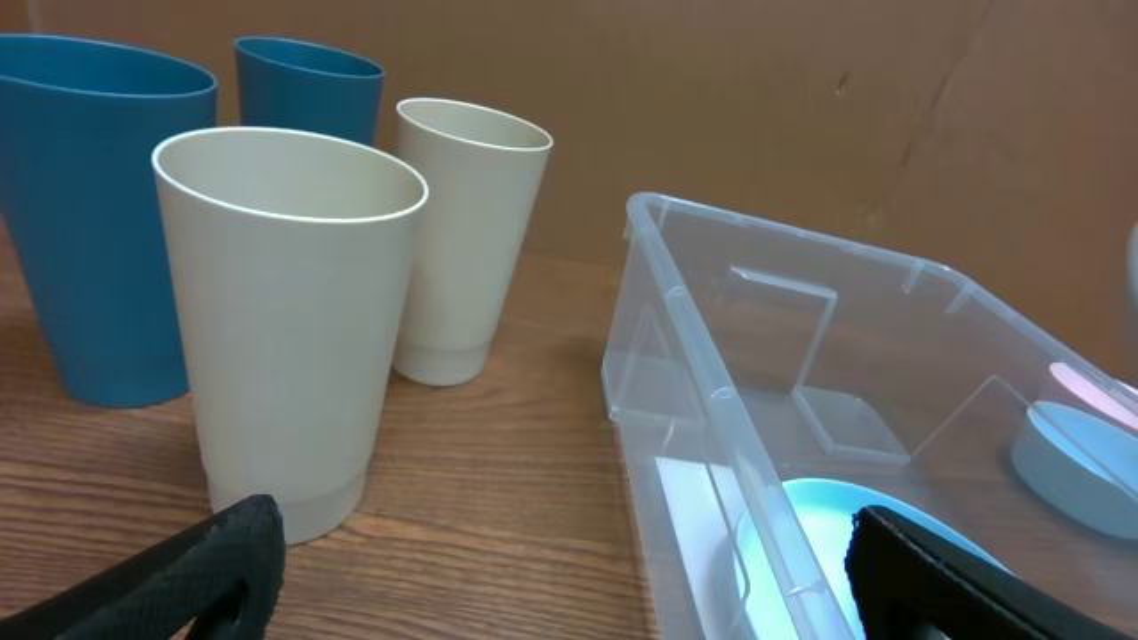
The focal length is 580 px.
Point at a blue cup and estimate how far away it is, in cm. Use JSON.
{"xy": [100, 98], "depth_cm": 22.1}
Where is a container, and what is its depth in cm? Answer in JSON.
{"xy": [820, 365], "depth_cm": 48.0}
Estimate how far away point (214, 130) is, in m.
0.215
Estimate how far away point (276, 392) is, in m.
0.213
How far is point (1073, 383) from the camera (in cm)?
34.9
